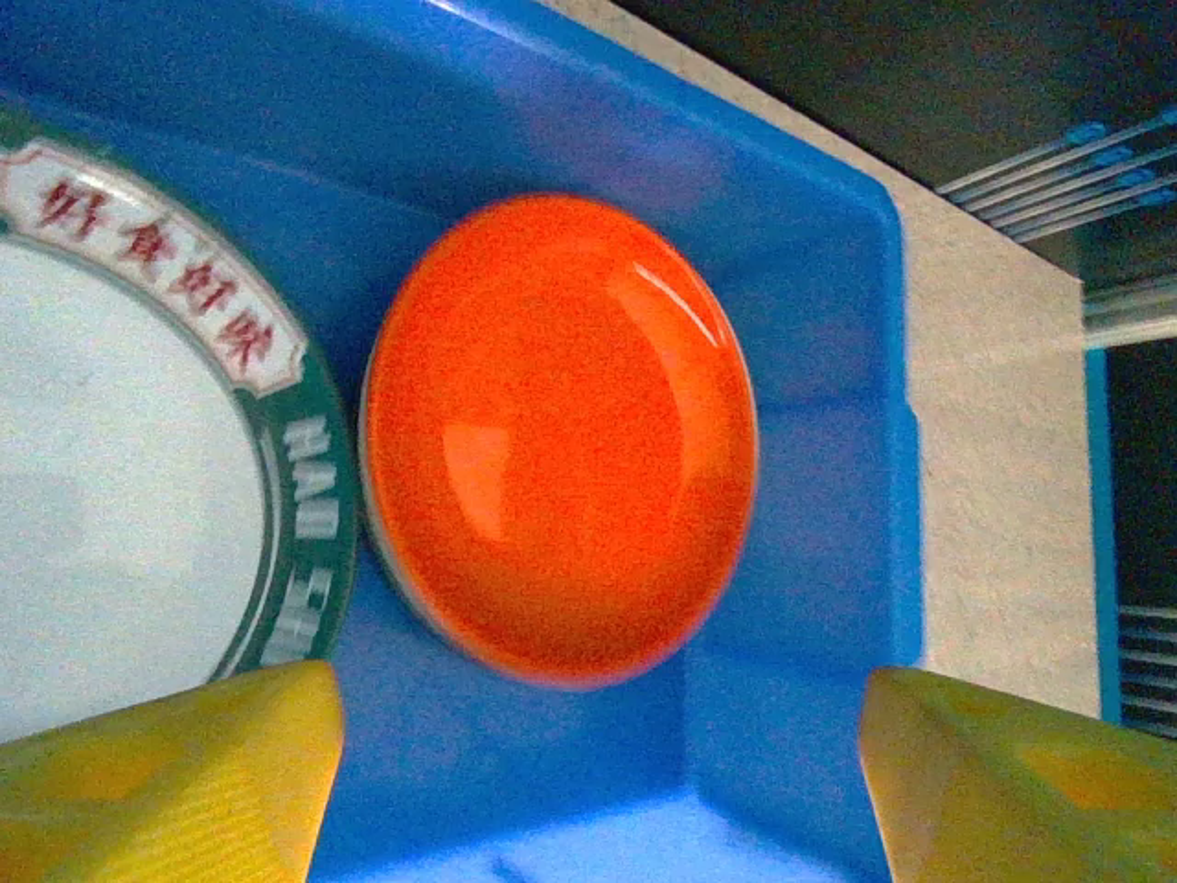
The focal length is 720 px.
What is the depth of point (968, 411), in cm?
46.5
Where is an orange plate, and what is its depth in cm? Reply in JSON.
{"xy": [558, 422], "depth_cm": 23.3}
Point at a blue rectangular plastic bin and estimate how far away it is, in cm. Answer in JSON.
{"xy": [337, 129], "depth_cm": 19.5}
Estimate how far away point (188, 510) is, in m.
0.19
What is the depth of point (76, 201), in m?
0.17
